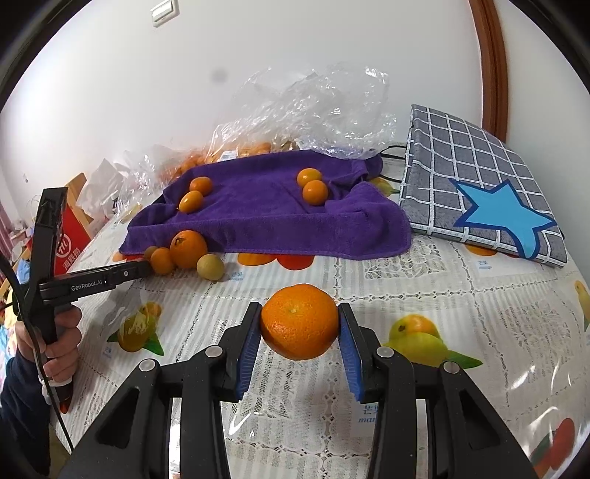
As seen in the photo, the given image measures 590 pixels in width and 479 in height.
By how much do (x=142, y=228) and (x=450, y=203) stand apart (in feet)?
1.296

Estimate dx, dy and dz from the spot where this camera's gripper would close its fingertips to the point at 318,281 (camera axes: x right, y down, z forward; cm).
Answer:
(1.5, -1.0, 6.6)

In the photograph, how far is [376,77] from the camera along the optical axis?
253 millimetres

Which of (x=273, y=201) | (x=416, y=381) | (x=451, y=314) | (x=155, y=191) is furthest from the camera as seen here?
(x=155, y=191)

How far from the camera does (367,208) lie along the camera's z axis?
0.195 m

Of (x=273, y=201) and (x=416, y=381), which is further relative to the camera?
(x=273, y=201)

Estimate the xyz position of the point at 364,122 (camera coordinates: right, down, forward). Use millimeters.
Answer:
(108, -214, 323)

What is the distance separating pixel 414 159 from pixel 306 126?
0.207m

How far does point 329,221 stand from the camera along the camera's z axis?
0.664 ft

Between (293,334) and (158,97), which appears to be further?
(158,97)

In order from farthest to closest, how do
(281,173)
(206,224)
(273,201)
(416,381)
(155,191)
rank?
(155,191)
(281,173)
(273,201)
(206,224)
(416,381)

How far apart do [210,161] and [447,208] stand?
490 millimetres

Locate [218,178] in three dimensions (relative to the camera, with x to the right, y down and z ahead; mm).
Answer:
(-155, -138, 400)

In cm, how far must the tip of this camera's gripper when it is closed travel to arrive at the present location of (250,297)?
7.7

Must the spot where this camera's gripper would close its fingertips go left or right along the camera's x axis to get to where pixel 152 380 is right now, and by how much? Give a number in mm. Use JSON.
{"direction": "left", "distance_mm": 50}

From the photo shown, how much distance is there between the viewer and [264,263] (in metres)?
0.224

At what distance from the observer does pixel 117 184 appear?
1.697 ft

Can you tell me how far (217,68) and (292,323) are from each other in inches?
24.05

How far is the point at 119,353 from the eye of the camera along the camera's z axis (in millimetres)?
153

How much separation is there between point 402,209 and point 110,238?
0.507 m

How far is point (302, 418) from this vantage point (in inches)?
4.39

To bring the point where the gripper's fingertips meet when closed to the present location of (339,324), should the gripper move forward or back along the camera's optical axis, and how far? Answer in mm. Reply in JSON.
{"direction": "back", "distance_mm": 24}

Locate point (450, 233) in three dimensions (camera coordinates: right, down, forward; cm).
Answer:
(15.1, -1.7, 19.0)

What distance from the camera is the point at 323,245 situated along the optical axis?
0.213 meters

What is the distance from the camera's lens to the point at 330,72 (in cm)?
25.2

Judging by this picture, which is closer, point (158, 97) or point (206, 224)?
point (206, 224)

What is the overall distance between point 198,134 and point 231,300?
1.797 ft
